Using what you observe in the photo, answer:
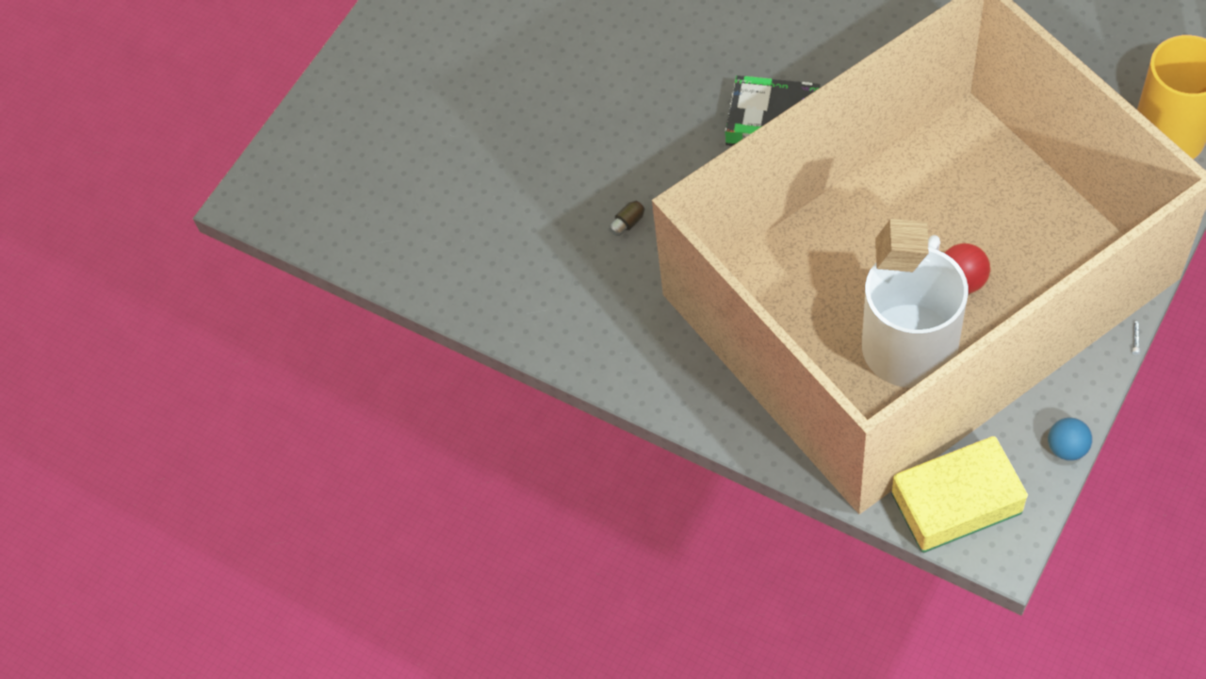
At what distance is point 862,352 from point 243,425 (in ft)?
4.388

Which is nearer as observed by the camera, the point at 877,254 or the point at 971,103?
the point at 877,254

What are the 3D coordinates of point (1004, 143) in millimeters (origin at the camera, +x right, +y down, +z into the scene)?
(408, -198, 1860)

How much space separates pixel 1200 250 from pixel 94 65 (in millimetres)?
1875

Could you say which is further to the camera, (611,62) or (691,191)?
(611,62)

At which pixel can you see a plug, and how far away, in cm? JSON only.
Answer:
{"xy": [627, 218], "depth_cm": 183.6}

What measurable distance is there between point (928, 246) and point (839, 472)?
21.9 cm

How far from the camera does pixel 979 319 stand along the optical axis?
176.5cm

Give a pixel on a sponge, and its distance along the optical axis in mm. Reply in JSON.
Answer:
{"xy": [958, 494], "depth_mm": 1638}

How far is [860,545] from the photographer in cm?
263.8

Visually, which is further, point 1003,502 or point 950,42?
point 950,42

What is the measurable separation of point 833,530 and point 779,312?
0.931 meters

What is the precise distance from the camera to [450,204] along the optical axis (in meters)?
1.887

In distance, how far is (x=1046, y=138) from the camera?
5.957ft

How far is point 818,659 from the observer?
100.84 inches

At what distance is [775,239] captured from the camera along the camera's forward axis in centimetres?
182.9

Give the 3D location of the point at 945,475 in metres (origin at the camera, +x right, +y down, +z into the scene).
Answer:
(0.308, 0.122, 1.648)

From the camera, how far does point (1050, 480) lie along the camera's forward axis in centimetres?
168.1

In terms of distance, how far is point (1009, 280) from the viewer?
5.849 ft
